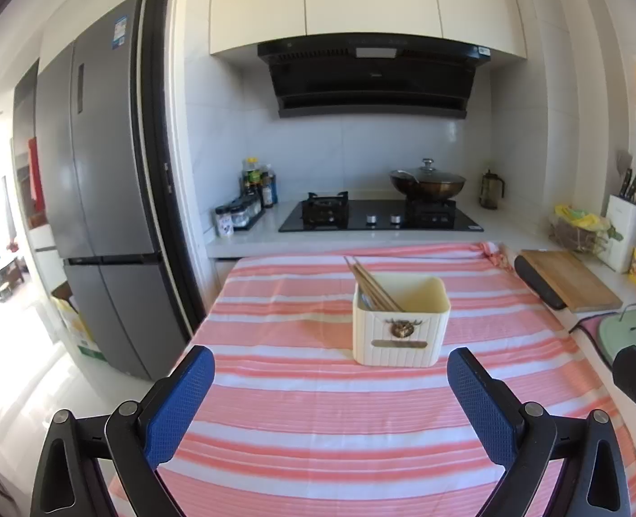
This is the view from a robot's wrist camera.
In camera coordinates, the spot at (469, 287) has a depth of 0.66 m.
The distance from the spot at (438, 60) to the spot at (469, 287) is 0.91 m.
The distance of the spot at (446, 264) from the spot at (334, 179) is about 0.77 m.
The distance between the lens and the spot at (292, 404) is 0.40 m.
